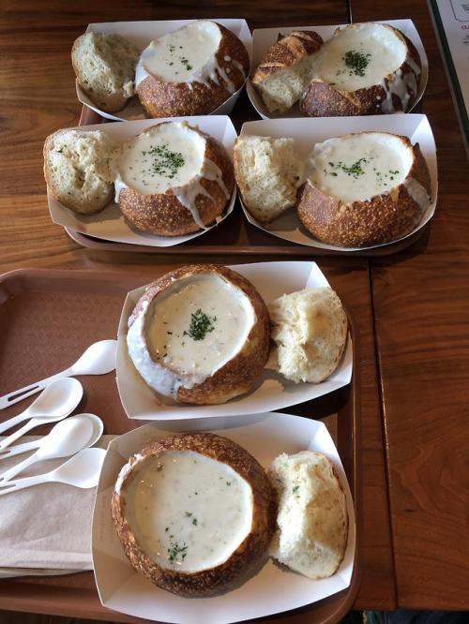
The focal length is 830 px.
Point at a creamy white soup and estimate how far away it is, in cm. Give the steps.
Location: (189, 510)
Opposite edges: (128, 487), (249, 532)
Size in the image = √((249 − 128)² + (532 − 487)²) = 129 px
True size ≈ 11.1 cm
Depth = focal length × true size / size in the image = 830 × 11.1 / 129 = 71.4 cm
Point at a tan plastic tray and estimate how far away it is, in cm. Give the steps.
Location: (231, 235)
Opposite edges: (65, 230), (411, 244)
Size in the image = √((411 − 65)² + (244 − 230)²) = 346 px
True size ≈ 37.3 cm
Depth = focal length × true size / size in the image = 830 × 37.3 / 346 = 89.5 cm
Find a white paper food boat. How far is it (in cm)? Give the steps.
Location: (259, 586)
Opposite edges: (99, 591), (341, 466)
Size in the image = √((341 − 99)² + (591 − 466)²) = 272 px
True size ≈ 23.5 cm
Depth = focal length × true size / size in the image = 830 × 23.5 / 272 = 71.7 cm
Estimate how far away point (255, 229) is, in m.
0.901
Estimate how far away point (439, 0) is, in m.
1.079
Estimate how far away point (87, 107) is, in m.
1.005
